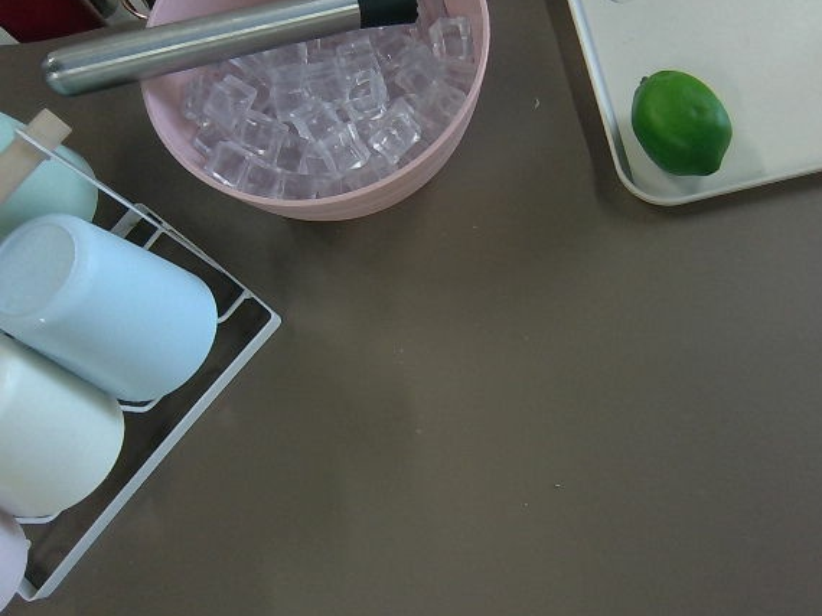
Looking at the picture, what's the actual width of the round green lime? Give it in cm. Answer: 6.3 centimeters
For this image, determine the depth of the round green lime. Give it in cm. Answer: 39.4 centimeters
